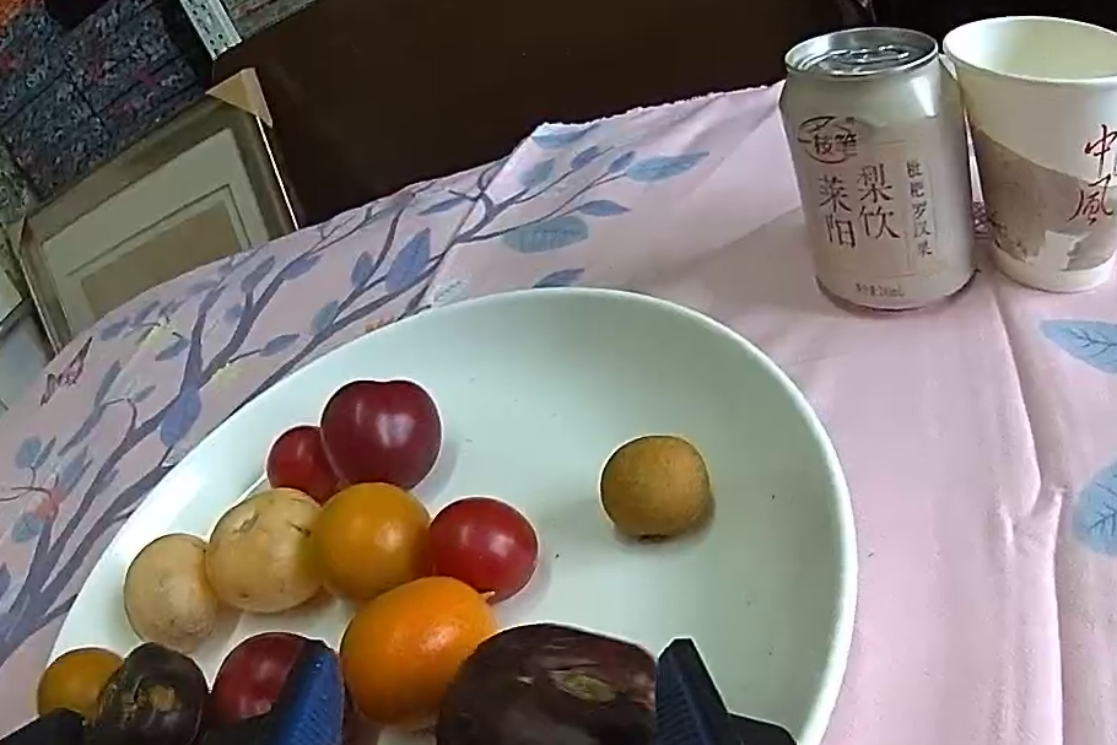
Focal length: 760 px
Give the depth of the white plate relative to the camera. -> Somewhere near 8.6 inches.
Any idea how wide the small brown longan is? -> I'd estimate 1.2 inches.
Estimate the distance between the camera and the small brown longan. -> I'd estimate 7.6 inches.
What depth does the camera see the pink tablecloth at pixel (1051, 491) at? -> The camera is 6.5 inches from the pink tablecloth.
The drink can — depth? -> Roughly 8.0 inches.
